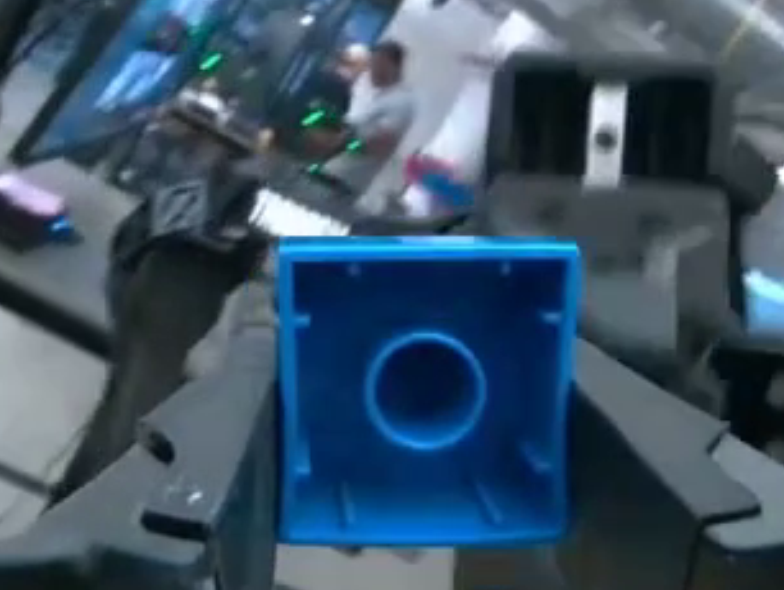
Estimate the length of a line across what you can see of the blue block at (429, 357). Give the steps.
Physical span ≈ 3.1 cm
Edges: (429, 239), (429, 545)
Span in the image = 545 - 239 = 306 px
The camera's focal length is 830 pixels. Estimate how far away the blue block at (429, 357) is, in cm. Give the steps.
Depth = focal length · physical span / span in the image = 830 · 3.1 / 306 = 8.4 cm
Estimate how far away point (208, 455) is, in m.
0.07
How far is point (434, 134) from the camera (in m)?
4.30
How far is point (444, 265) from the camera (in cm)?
8.9
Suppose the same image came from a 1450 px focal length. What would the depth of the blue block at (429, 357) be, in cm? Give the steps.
Depth = focal length · physical span / span in the image = 1450 · 3.1 / 306 = 14.7 cm
